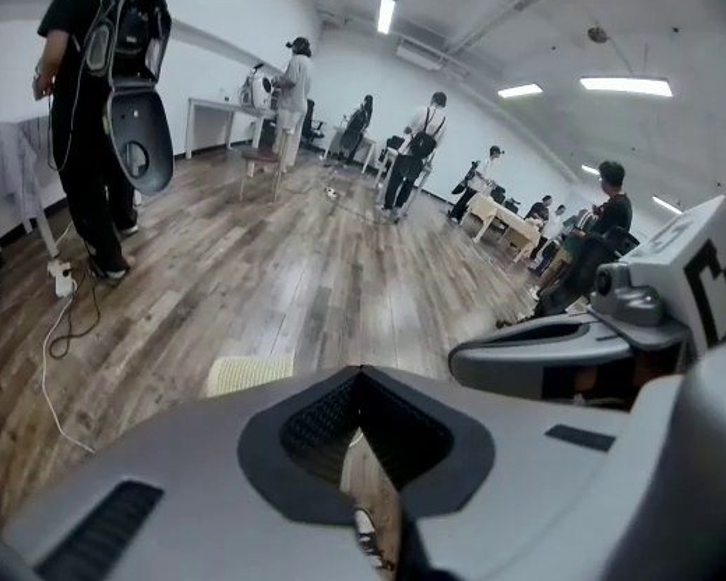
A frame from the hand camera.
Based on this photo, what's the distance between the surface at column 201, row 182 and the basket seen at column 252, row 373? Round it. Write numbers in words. one hundred ninety-seven centimetres
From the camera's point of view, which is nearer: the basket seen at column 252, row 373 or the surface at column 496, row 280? the basket seen at column 252, row 373
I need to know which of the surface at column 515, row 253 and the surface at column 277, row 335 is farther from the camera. the surface at column 515, row 253
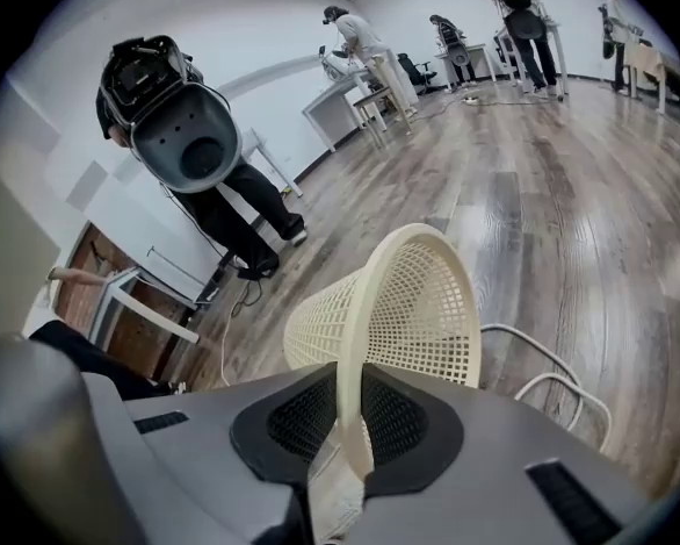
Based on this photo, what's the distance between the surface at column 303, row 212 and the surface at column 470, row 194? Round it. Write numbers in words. one hundred four centimetres
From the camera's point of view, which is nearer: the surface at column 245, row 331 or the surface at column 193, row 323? the surface at column 245, row 331
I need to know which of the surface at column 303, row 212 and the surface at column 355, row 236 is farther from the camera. the surface at column 303, row 212
